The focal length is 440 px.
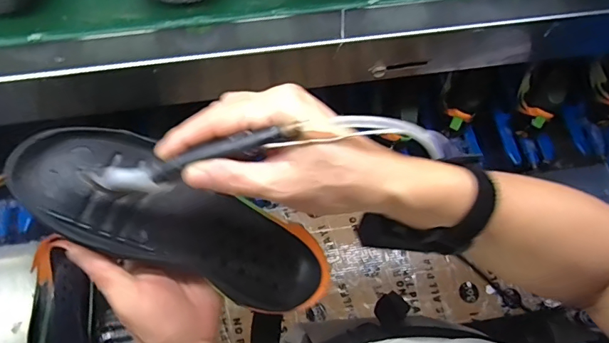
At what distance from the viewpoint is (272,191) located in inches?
10.58

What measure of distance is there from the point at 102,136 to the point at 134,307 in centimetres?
13.2

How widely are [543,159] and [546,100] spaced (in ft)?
0.487

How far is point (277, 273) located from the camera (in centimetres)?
39.4

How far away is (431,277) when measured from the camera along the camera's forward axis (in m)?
0.768

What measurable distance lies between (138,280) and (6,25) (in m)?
0.294

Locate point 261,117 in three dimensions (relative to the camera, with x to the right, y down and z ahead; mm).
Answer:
(-26, -32, 263)

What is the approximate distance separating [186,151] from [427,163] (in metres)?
0.166

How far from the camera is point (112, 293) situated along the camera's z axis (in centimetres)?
32.3

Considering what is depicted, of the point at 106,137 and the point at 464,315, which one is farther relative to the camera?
the point at 464,315

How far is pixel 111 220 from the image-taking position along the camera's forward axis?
33.9 centimetres

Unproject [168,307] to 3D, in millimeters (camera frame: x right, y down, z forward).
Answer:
(-107, 108, 341)

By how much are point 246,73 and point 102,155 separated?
23.42 inches

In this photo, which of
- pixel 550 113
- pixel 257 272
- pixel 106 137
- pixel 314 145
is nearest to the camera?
pixel 314 145

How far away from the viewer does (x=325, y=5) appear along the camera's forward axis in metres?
0.456

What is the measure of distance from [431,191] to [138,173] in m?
0.198

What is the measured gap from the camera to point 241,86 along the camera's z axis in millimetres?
916

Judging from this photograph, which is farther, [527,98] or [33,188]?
[527,98]

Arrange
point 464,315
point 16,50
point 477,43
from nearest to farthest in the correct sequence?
1. point 16,50
2. point 464,315
3. point 477,43

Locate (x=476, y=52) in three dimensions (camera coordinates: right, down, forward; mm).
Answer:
(356, -247, 939)

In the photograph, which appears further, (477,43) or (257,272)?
(477,43)

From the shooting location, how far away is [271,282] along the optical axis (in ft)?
1.278

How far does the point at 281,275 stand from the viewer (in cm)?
39.5
